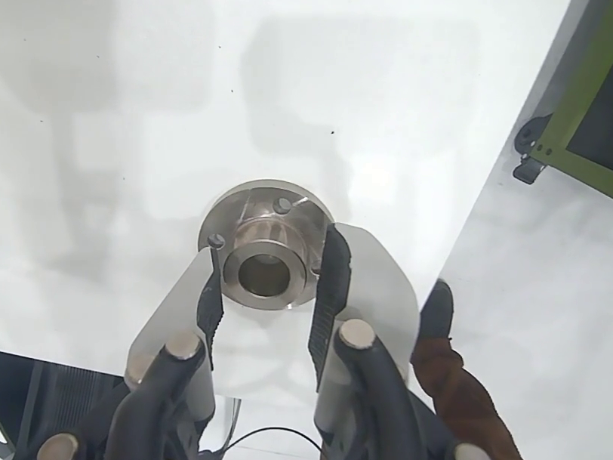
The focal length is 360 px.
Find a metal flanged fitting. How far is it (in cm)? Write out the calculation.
Position in the image: (264, 235)
Edges: (246, 306), (277, 180)
Size in the image = sqrt((277 - 246)**2 + (306 - 180)**2) = 130 px
Physical size ~ 5.0 cm
Distance = focal length * physical size / size in the image = 360 * 5.0 / 130 = 13.8 cm
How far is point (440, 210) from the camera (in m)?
0.131
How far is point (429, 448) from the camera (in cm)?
7.0
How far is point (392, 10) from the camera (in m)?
0.101
